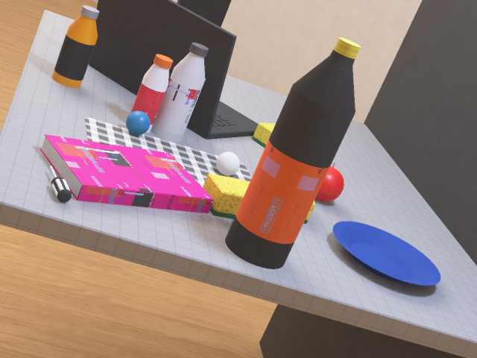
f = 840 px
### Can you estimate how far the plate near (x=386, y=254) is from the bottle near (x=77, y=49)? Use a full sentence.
The Euclidean distance from the bottle near (x=77, y=49) to the plate near (x=386, y=254) measures 0.63 meters.

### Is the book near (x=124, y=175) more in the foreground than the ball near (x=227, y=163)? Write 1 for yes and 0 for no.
1

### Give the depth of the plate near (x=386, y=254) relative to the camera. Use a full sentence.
Relative to the camera, the plate near (x=386, y=254) sits at a depth of 1.33 meters.

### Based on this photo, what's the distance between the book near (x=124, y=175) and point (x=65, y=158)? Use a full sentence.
The actual distance between the book near (x=124, y=175) and point (x=65, y=158) is close to 0.08 meters.

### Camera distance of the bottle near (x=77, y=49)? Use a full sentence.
The range from the camera to the bottle near (x=77, y=49) is 1.46 meters.

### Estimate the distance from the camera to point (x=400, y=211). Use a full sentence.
The estimated depth of point (x=400, y=211) from the camera is 1.58 meters.

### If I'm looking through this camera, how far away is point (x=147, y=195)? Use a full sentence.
The camera is separated from point (x=147, y=195) by 1.14 meters.

